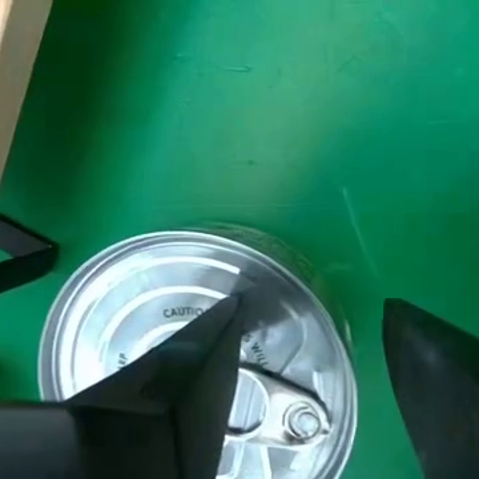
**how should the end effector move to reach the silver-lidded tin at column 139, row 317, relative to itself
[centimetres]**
Left 4.1 cm; up 0.0 cm; forward 0.0 cm

